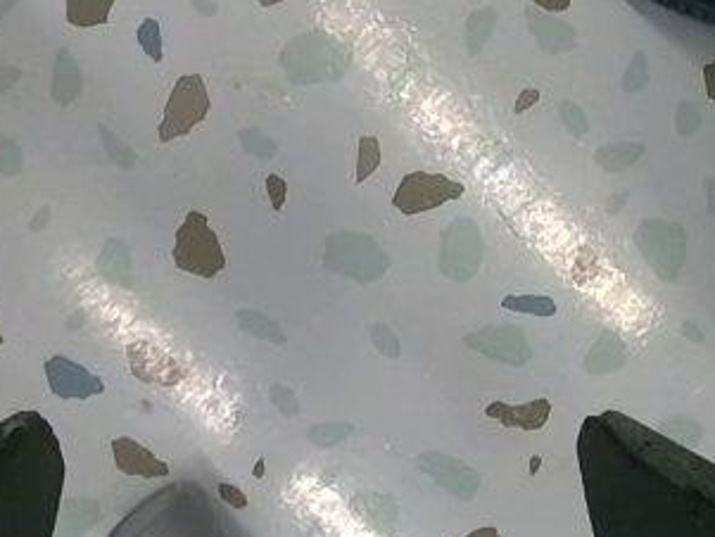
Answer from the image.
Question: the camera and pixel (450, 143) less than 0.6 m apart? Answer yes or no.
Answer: Yes.

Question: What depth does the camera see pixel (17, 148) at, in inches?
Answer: 10.8 in.

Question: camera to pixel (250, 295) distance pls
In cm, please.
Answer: 28.1 cm.

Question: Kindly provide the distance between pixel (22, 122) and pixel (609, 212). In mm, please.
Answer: 175 mm.

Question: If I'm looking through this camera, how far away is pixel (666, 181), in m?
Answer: 0.279 m.

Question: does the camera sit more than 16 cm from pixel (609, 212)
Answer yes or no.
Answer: Yes.

